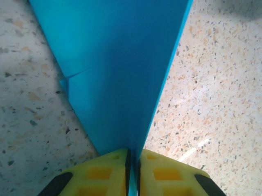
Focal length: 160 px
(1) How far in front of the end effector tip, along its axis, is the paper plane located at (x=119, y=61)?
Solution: The paper plane located at (x=119, y=61): 0.6 in.
